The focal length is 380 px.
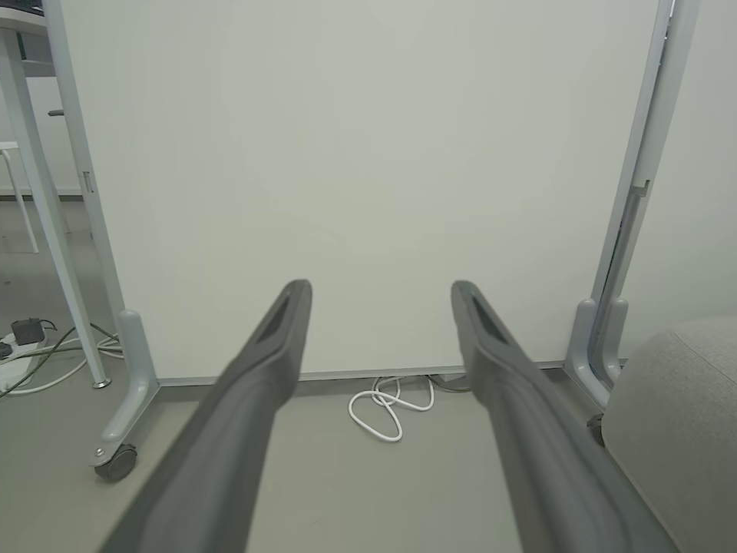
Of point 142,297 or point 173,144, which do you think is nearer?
point 173,144

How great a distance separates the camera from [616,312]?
804mm

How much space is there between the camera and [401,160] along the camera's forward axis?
661 millimetres

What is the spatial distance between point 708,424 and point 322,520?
0.564 metres

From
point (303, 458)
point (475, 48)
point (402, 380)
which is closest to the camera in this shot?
point (475, 48)

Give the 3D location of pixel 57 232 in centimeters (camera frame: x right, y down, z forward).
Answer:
(-65.5, -9.4, 81.4)

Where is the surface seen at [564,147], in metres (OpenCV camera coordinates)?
(0.363, -0.238, 0.659)

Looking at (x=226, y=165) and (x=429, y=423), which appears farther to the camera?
(x=429, y=423)

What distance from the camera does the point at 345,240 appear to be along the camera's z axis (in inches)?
28.31

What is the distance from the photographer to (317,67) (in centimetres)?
59.5

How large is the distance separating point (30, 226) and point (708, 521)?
2900mm

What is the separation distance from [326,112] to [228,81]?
16.1cm

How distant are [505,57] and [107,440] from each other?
95.3 centimetres

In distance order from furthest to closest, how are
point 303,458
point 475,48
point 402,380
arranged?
point 402,380
point 303,458
point 475,48

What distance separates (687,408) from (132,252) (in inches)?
35.56

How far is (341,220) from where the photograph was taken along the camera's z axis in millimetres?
702

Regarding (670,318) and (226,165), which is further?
(670,318)

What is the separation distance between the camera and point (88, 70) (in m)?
0.587

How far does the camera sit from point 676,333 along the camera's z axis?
0.506m

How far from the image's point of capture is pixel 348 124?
24.92 inches

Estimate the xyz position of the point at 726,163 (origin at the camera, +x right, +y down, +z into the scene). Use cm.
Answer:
(71.9, -22.6, 67.5)

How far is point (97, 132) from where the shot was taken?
62.6cm

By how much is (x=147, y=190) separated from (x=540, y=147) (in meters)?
0.703
